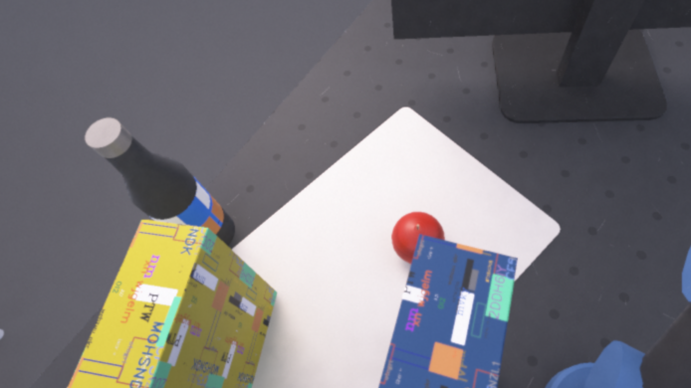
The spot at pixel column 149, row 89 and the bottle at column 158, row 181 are 1357 mm apart.
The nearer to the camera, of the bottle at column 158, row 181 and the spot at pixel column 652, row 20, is the bottle at column 158, row 181.
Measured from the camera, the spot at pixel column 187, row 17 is 1801 mm away.
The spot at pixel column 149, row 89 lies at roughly 1658 mm from the camera.
